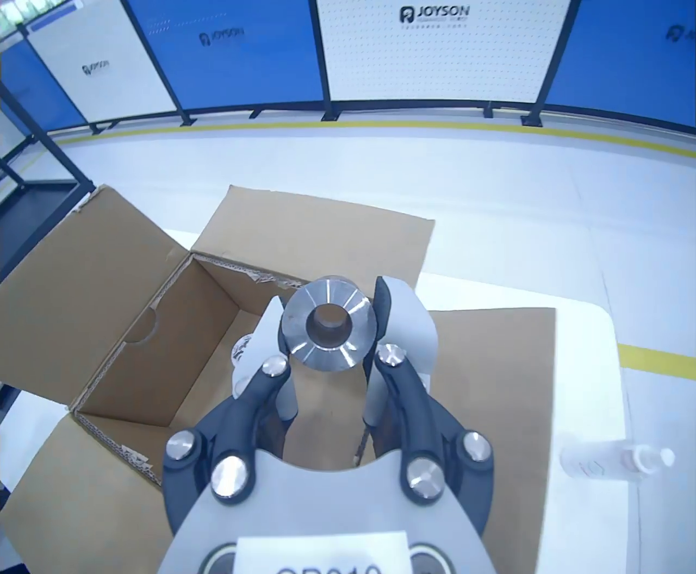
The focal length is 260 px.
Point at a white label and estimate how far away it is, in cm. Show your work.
Position in the image: (322, 552)
Endpoints: (236, 552), (410, 552)
Size in pixels = 410 − 236 = 174 px
Actual size ≈ 3.5 cm
Distance = focal length × actual size / size in pixels = 260 × 3.5 / 174 = 5.2 cm
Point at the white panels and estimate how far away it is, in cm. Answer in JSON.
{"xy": [441, 49], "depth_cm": 159.9}
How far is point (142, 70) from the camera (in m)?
2.090
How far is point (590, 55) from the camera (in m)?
1.385
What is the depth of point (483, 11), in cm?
137.5
